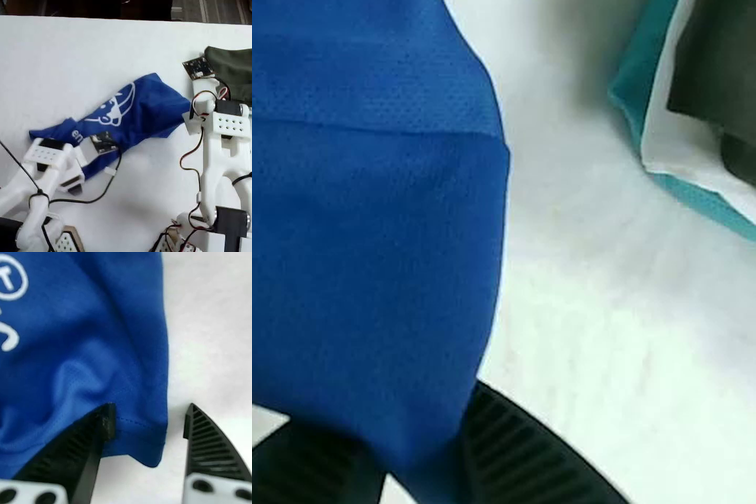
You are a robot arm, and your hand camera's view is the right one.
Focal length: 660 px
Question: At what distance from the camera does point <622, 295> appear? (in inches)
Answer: 7.9

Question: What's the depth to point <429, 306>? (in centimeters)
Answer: 11.8

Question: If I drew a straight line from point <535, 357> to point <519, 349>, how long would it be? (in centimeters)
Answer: 0.5

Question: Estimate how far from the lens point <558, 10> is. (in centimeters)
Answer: 18.9

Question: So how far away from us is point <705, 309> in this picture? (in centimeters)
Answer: 20.8

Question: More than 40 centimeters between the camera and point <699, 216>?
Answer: nope

